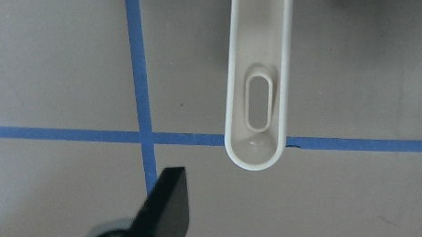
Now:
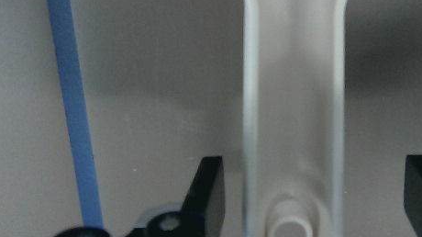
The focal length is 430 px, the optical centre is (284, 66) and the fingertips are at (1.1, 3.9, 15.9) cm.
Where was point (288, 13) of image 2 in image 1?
out of view
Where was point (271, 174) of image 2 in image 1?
[248, 49]
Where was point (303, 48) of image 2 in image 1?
out of view
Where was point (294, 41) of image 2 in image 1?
out of view
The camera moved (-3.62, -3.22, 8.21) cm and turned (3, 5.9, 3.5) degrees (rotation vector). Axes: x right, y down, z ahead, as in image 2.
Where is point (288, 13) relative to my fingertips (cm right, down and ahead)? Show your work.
Same point in image 1: out of view, so can't triangulate
Depth ≈ 14.3 cm
Right of the camera = (x − centre x) × depth / focal length = (288 − 284) × 14.3 / 430 = 0.1 cm
Down from the camera = (y − centre y) × depth / focal length = (13 − 66) × 14.3 / 430 = -1.8 cm
From the fingertips = (right, down, depth) − fingertips = (0.1, -1.8, 14.3) − (1.1, 3.9, 15.9) = (-1.0, -5.7, -1.6) cm
Between the fingers? no
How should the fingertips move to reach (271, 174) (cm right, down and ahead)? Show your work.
Same point in image 1: (248, 49)
Lens distortion: small
Corrected for the turn = (248, 49) rotated by (-3, -5.9, -3.5) degrees = (203, 75)
Disparity in y = 75 − 174 = -99 px
Pixels from centre = 75 − 66 = 9 px
Depth = (focal length × move down − pixels from centre × move ahead) / disparity = (430 × (-3.22) − 9 × 8.21) / (-99) = (-1384.6 − 73.89) / (-99) = -1458.49 / (-99) = 14.7 cm
Right of the camera = (x − centre x) × depth / focal length = (271 − 284) × 14.7 / 430 = -0.4 cm
Down from the camera = (y − centre y) × depth / focal length = (174 − 66) × 14.7 / 430 = 3.7 cm
From the fingertips = (right, down, depth) − fingertips = (-0.4, 3.7, 14.7) − (1.1, 3.9, 15.9) = (-1.5, -0.2, -1.2) cm
Between the fingers? yes
